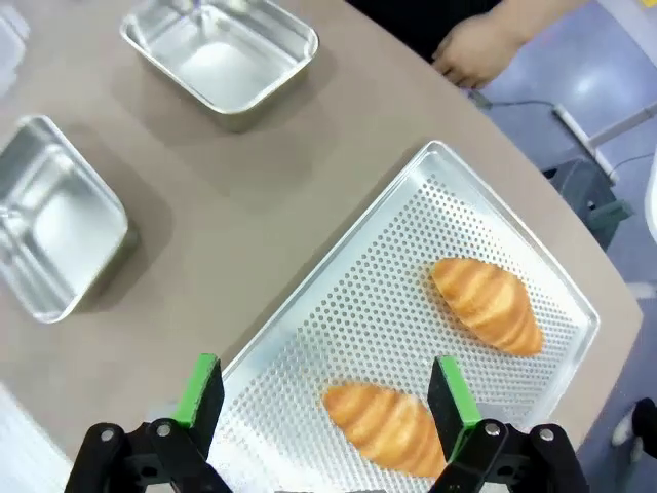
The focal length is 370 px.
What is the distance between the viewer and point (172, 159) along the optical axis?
1.079ft

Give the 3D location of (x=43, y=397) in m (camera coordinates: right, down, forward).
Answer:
(-0.294, 0.148, 0.279)

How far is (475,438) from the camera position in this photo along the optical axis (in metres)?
0.09

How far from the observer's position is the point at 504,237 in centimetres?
36.8

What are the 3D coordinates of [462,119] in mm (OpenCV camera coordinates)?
(149, -151, 380)

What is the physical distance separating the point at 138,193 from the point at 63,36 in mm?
271

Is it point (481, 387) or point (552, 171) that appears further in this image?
point (552, 171)

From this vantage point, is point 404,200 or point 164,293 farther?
point 404,200

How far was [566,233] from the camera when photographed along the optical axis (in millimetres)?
384

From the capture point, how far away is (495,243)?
0.36 meters

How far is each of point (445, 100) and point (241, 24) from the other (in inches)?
9.60

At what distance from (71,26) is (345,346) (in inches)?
20.26

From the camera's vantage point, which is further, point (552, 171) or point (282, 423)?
point (552, 171)

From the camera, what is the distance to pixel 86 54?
327 millimetres

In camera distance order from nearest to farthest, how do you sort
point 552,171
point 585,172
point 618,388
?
point 585,172
point 552,171
point 618,388

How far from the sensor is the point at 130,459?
0.08 metres

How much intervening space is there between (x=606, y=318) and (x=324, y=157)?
1.324ft

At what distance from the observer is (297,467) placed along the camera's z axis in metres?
0.31

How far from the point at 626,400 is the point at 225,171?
208.8 centimetres

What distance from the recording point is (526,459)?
0.258 feet

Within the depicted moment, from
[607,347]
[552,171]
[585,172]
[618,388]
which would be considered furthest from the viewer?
[618,388]

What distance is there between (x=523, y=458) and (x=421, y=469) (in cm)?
25.2

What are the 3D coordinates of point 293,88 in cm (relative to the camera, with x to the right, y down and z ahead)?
(-3.7, -16.9, 35.4)
